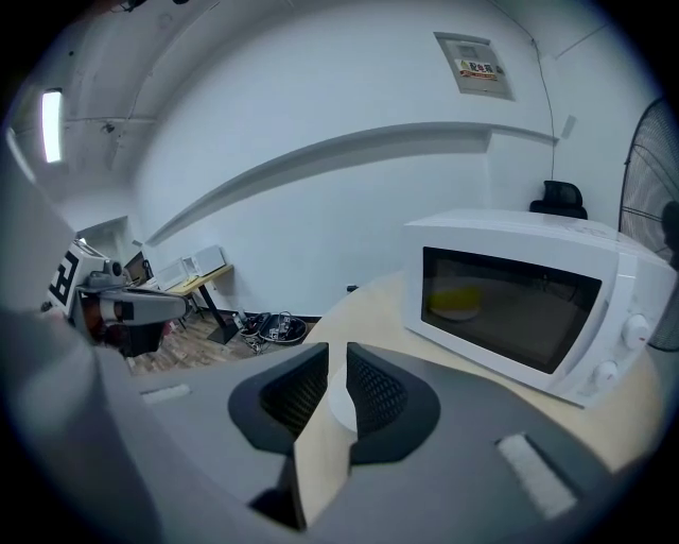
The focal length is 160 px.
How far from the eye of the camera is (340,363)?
1.018 feet

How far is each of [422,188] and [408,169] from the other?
15.1 cm

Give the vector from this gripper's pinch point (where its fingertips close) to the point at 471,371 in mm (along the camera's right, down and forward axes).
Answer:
(250, 140, 108)

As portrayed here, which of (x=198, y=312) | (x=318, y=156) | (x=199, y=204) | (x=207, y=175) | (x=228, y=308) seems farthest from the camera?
(x=198, y=312)

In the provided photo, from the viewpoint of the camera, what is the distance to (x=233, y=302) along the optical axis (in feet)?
6.053

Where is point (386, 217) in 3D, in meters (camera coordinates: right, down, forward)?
(0.318, -0.338, 1.038)

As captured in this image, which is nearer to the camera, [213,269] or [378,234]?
[378,234]

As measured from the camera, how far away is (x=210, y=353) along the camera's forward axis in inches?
51.73

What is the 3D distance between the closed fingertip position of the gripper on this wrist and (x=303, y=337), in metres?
1.405

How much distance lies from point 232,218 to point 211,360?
144.8cm

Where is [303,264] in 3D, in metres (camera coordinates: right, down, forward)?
(-0.306, -0.025, 1.342)

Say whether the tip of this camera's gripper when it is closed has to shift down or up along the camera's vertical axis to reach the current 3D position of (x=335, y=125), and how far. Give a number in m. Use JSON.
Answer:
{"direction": "up", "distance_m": 0.873}

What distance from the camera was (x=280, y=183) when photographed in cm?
112.0

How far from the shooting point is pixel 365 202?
103.6cm

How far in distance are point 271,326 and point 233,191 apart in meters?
1.320

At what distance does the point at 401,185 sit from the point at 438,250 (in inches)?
35.29

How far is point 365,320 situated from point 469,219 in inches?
13.49

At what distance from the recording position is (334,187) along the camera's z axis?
1046mm

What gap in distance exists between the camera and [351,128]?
74.1 centimetres

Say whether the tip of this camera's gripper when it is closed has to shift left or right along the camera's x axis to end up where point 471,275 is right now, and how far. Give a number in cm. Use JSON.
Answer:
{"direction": "right", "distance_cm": 20.5}

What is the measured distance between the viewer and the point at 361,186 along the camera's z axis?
3.287ft

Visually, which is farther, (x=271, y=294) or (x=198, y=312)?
(x=198, y=312)

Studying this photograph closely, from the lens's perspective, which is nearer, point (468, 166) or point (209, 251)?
point (468, 166)

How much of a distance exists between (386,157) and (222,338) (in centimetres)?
230.3

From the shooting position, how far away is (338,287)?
1.346 metres

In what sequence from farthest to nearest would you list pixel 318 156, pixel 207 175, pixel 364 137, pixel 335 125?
pixel 207 175 → pixel 318 156 → pixel 364 137 → pixel 335 125

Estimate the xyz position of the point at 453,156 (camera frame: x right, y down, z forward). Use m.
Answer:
(0.725, -0.703, 0.773)
